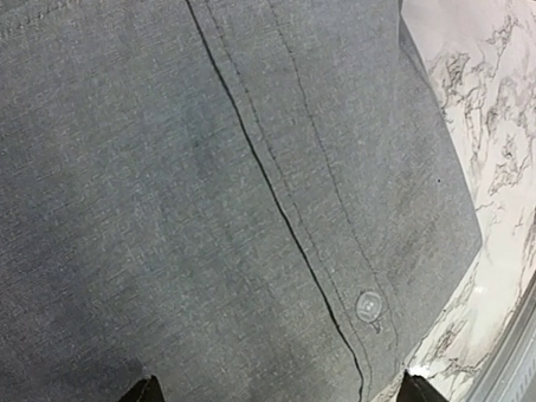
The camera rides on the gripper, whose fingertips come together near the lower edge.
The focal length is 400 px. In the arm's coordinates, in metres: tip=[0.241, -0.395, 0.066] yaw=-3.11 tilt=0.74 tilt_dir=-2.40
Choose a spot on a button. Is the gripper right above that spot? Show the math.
Button: pixel (370, 303)
Spot straight below the gripper: (222, 360)
Gap right in the picture: about 0.084 m
Gap up in the picture: about 0.002 m
Picture right, in the arm's axes = (cos(yaw), sin(yaw)) = (cos(-3.11), sin(-3.11)) = (-1.000, -0.032)
Picture up, in the arm's axes = (-sin(yaw), cos(yaw)) = (0.032, -1.000)
Move = gap right * picture right + gap up * picture up = 0.084 * (-1.000, -0.032) + 0.002 * (0.032, -1.000) = (-0.084, -0.005) m
Goal = tip + move = (0.241, -0.395) + (-0.084, -0.005) = (0.157, -0.400) m
Length of the move = sqrt((-0.084)^2 + (-0.005)^2) = 0.084 m
Lined up (within 0.02 m)? 0.084 >= 0.02, so no
